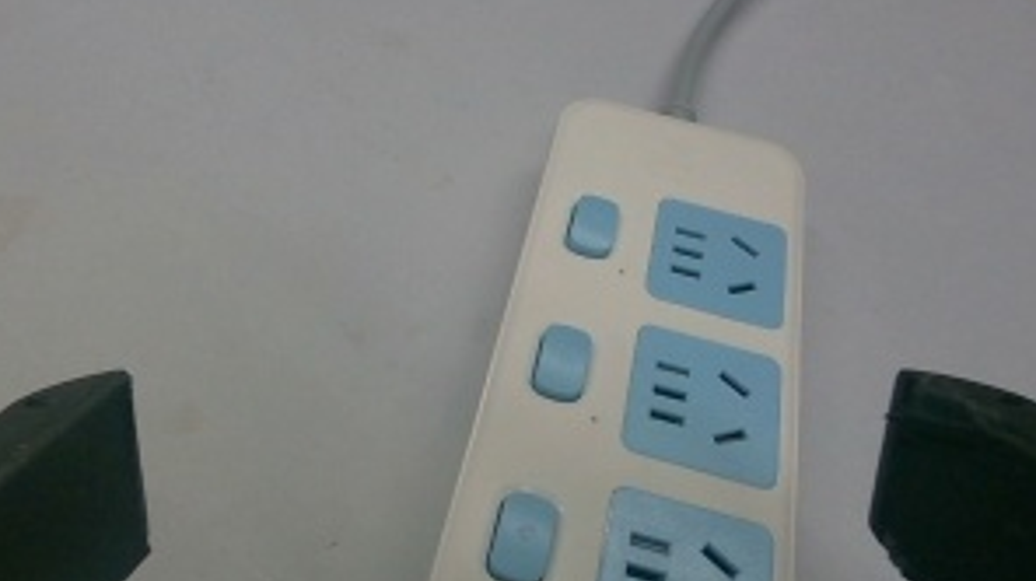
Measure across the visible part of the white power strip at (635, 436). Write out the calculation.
Actual size: about 7.2 cm
Opposite edges: (475, 431), (796, 442)
Size in the image = sqrt((796 - 475)^2 + (442 - 431)^2) = 321 px
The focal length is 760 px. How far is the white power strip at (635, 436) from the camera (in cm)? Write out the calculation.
Distance from the camera = focal length * actual size / size in the image = 760 * 7.2 / 321 = 17.0 cm
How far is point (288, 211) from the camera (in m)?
0.228
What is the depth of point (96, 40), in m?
0.261
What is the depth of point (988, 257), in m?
0.241
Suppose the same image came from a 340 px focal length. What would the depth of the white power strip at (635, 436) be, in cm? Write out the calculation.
Distance from the camera = focal length * actual size / size in the image = 340 * 7.2 / 321 = 7.6 cm
